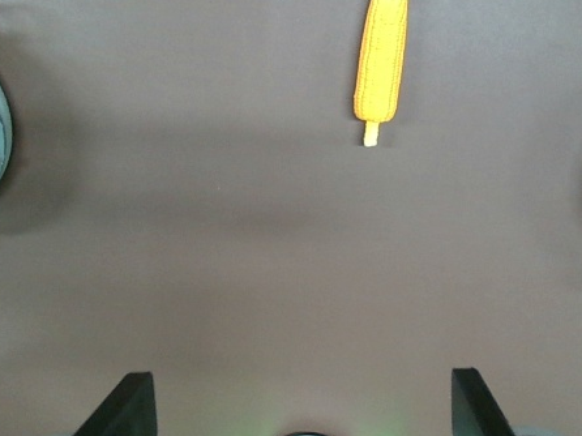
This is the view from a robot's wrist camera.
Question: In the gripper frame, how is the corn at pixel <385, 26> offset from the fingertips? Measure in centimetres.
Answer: 6.5 centimetres to the right / 19.2 centimetres up / 40.0 centimetres forward

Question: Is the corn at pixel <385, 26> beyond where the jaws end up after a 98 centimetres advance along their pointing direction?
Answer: No

